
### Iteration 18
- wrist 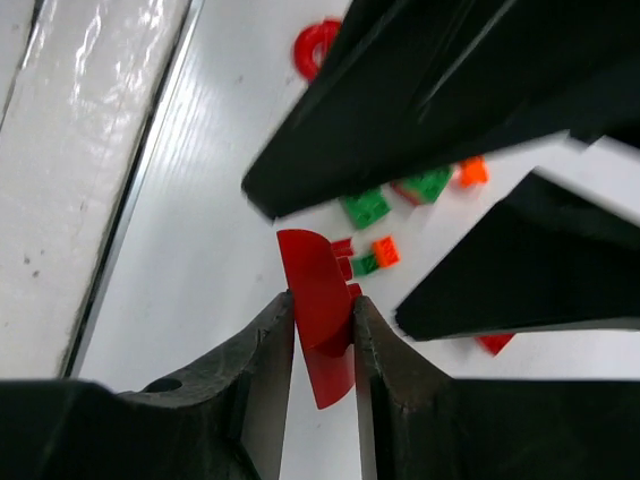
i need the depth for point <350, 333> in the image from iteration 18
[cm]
14.2 cm or so.

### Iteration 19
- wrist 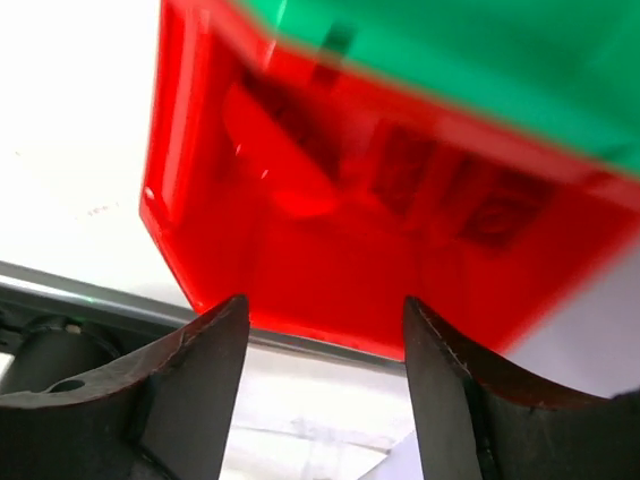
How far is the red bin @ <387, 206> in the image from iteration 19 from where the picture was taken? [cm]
Roughly 21.8 cm.
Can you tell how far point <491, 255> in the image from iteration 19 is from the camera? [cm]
Close to 20.8 cm.

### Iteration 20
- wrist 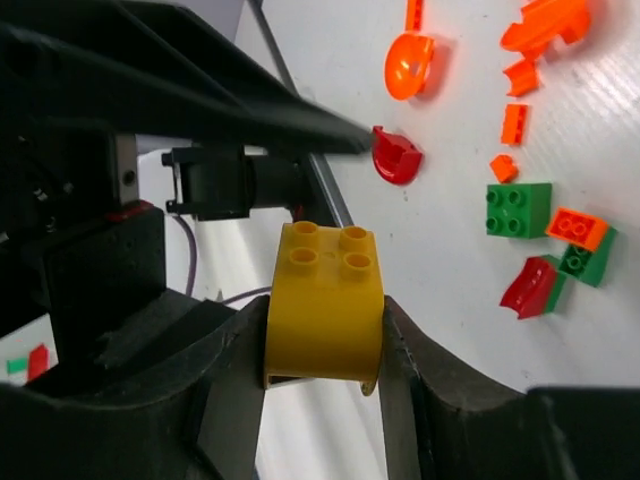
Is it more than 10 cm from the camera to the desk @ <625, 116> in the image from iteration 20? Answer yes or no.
yes
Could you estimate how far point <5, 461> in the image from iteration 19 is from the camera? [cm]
4.9 cm or so.
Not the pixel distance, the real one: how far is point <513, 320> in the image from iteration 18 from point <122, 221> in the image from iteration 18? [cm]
It comes to 30.4 cm.
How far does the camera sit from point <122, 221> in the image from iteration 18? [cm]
It's about 35.1 cm away.
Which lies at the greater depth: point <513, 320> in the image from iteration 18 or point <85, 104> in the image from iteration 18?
My answer is point <85, 104> in the image from iteration 18.
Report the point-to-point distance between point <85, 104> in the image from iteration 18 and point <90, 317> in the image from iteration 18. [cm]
It comes to 16.2 cm.
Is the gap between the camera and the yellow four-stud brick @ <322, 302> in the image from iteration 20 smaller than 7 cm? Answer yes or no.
no
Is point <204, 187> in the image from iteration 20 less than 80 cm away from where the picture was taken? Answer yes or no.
yes
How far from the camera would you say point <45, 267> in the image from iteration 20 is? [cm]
Estimated at 14.1 cm.
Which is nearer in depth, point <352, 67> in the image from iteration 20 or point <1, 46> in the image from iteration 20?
Looks like point <1, 46> in the image from iteration 20.
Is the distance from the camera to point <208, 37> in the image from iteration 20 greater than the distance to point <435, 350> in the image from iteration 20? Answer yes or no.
yes
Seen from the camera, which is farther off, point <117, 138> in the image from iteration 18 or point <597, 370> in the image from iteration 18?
I think point <597, 370> in the image from iteration 18.
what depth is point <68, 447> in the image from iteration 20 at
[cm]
Somewhere near 4.4 cm.
